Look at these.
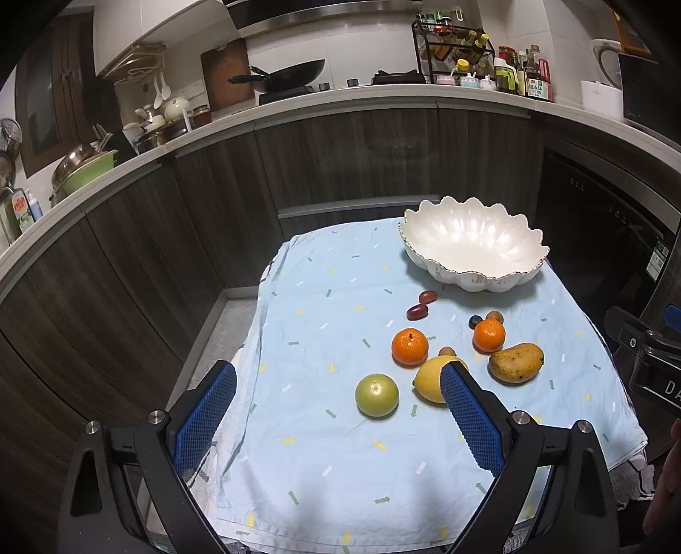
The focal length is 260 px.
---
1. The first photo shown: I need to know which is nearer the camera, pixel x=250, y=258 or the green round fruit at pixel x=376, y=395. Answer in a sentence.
The green round fruit at pixel x=376, y=395 sits closer.
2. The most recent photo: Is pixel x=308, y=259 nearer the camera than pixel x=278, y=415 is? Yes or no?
No.
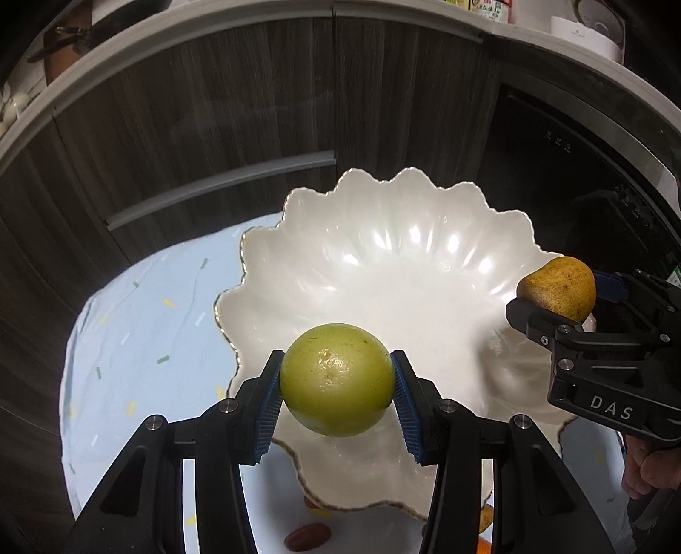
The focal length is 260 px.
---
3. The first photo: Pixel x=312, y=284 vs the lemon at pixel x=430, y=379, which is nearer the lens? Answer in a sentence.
The nearer one is the lemon at pixel x=430, y=379.
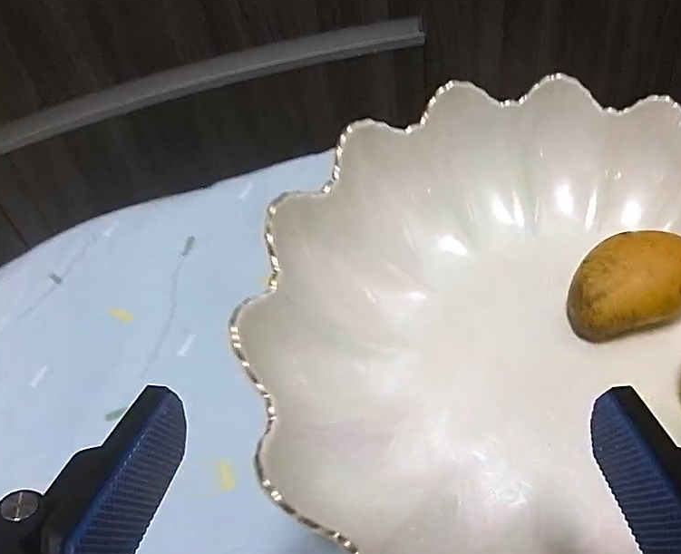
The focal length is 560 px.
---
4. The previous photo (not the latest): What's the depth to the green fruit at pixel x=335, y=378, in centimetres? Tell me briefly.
8.2 cm, roughly.
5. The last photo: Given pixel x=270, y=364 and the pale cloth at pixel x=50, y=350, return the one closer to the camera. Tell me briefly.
Pixel x=270, y=364, I think.
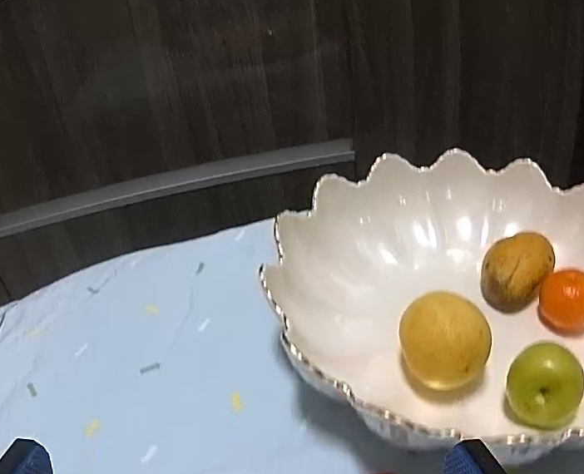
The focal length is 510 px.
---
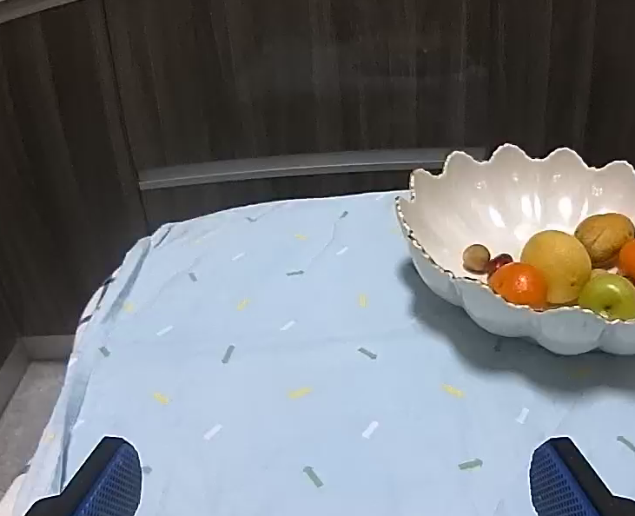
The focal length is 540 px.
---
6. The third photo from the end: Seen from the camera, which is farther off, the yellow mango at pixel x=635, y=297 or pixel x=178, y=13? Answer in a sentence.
Pixel x=178, y=13 is the farther one.
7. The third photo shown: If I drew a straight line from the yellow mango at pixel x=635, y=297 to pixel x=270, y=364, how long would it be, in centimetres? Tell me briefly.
Around 16.9 cm, point to point.
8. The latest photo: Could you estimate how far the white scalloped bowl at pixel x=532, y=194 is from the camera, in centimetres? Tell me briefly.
Close to 50.4 cm.
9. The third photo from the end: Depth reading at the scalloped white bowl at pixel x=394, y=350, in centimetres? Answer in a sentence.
Its depth is about 27.1 cm.
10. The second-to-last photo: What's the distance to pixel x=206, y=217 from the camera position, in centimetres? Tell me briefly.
Somewhere near 76.7 cm.
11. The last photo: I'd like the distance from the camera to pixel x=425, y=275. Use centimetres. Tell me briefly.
About 37.2 cm.
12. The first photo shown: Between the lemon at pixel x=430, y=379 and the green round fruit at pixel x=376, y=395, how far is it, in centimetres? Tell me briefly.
Just about 5.8 cm.
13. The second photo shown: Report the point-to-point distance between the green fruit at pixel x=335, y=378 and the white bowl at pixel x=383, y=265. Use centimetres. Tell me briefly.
Close to 18.4 cm.
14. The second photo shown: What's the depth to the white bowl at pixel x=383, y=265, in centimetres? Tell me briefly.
Around 25.2 cm.
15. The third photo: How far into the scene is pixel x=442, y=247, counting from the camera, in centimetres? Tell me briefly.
29.9 cm.
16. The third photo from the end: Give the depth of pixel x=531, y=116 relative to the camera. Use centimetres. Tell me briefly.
29.2 cm or so.
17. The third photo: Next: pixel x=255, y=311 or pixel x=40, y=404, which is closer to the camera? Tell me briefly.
Pixel x=255, y=311, I think.
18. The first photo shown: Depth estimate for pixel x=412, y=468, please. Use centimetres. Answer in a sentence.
The depth is 21.4 cm.
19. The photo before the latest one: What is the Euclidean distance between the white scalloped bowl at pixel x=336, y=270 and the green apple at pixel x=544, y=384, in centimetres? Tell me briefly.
~17.7 cm
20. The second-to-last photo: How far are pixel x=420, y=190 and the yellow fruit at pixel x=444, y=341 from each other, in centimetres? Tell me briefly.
About 18.0 cm, straight-line.
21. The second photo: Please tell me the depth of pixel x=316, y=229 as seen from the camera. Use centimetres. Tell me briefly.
About 23.0 cm.
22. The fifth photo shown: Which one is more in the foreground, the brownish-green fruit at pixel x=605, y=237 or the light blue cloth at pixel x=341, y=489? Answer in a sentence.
The light blue cloth is closest.
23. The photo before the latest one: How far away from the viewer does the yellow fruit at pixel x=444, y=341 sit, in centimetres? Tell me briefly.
27.1 cm from the camera.
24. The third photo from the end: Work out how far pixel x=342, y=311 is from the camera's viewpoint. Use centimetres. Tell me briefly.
About 26.6 cm from the camera.
